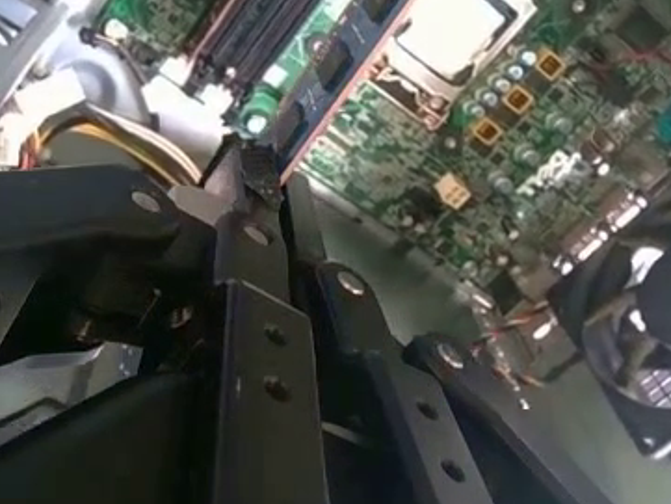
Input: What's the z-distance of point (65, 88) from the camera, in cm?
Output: 27.9
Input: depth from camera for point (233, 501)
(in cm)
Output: 6.5
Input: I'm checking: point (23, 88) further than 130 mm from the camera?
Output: Yes
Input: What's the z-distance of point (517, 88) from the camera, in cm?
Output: 32.2
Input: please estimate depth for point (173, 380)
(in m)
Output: 0.086
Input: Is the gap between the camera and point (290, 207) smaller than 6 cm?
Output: No
